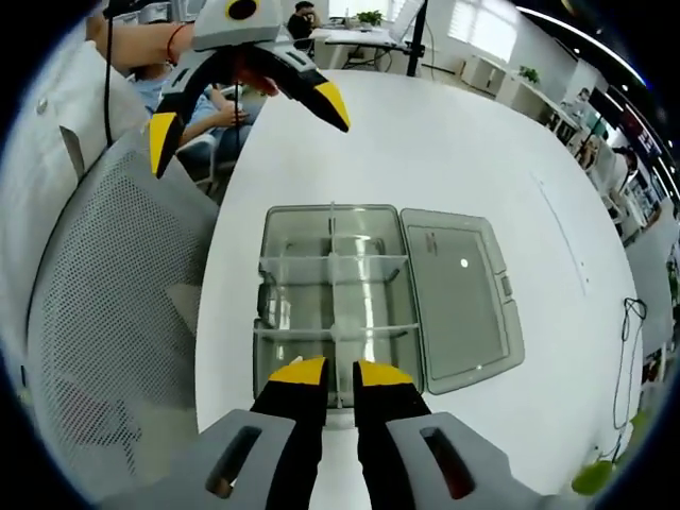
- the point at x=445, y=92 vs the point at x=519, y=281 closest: The point at x=519, y=281.
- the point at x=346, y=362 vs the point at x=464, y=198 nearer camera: The point at x=346, y=362.
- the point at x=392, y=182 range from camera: 272mm.
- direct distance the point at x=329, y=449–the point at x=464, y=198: 330mm.
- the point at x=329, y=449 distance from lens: 139mm.
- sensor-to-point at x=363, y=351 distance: 180mm.
